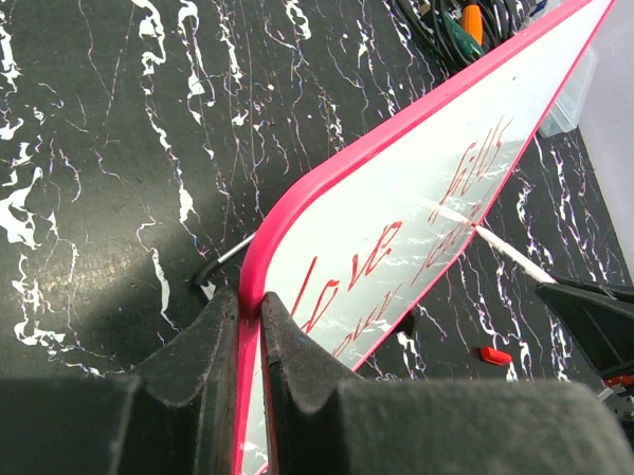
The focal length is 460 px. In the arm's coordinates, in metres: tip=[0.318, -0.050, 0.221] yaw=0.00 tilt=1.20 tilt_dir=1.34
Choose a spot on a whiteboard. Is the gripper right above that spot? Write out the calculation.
Whiteboard: at (367, 229)
Spot straight below the gripper: (106, 331)
Offset right in the image ≈ 0.058 m
Offset up in the image ≈ 0.032 m
Image right, in the arm's axes = (cos(yaw), sin(yaw)) = (cos(0.00), sin(0.00)) = (1.000, 0.000)
Image up, in the arm's axes = (-sin(yaw), cos(yaw)) = (0.000, 1.000)
Move = offset right · image right + offset up · image up = 0.058 · (1.000, 0.000) + 0.032 · (0.000, 1.000) = (0.058, 0.032) m
Target = tip + move = (0.318, -0.050) + (0.058, 0.032) = (0.376, -0.018) m
Length of the move = √(0.058² + 0.032²) = 0.066 m
Lined up (within 0.02 m)? 0.066 ≥ 0.02, so no
